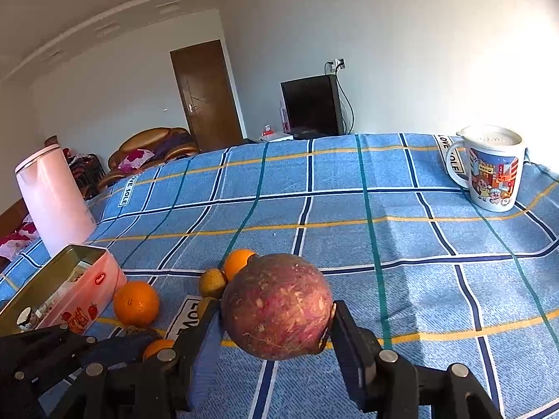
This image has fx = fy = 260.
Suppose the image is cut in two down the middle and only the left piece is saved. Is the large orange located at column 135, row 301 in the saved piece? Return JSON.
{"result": "yes"}
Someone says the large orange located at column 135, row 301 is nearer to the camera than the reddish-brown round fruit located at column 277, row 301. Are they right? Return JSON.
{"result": "no"}
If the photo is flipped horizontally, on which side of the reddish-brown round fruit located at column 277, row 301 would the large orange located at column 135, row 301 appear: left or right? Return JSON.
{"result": "right"}
